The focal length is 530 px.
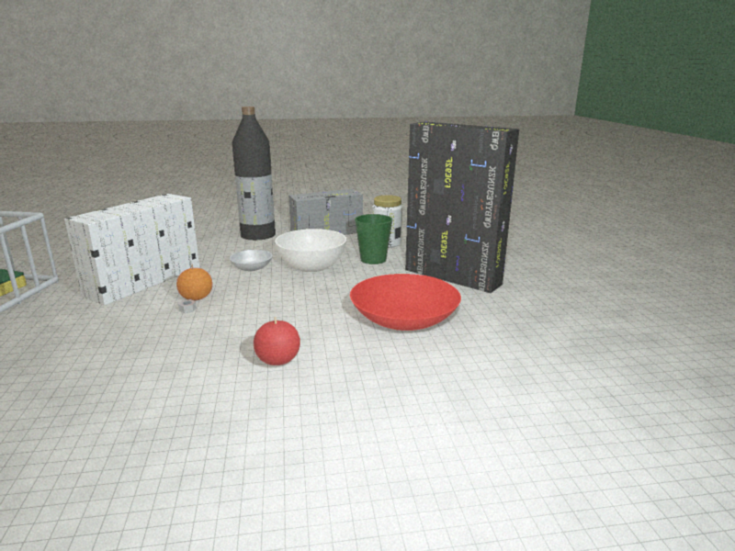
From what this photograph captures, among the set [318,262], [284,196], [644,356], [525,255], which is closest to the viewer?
[644,356]

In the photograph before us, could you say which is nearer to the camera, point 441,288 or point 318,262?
point 441,288

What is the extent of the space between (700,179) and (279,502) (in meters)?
2.069

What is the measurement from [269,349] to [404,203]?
999 millimetres

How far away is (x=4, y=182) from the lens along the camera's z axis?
1.912m

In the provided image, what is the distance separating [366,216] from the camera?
1.168 m

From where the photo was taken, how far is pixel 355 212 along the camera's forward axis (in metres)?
1.329

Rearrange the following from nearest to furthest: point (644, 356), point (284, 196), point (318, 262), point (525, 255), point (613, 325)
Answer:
point (644, 356), point (613, 325), point (318, 262), point (525, 255), point (284, 196)

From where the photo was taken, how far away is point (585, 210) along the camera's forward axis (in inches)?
61.58

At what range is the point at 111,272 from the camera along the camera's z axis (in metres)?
0.948

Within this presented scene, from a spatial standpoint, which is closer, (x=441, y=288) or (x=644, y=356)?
(x=644, y=356)

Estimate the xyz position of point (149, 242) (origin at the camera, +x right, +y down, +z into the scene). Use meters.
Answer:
(-0.416, -0.062, 1.005)

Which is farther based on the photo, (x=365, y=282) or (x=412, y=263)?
(x=412, y=263)

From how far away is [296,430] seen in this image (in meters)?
0.630

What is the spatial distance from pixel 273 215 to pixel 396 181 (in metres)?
0.744

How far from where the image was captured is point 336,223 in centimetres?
131.9

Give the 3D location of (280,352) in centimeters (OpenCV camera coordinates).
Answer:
(-12.1, 10.7, 73.2)

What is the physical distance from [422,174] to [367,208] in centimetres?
57.1

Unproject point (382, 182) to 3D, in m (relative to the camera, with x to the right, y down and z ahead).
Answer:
(0.055, -0.341, 1.927)

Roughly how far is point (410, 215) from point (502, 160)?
0.741ft

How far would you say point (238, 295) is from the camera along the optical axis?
3.259ft

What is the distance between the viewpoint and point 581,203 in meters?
1.645

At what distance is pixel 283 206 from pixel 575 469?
121.8 cm
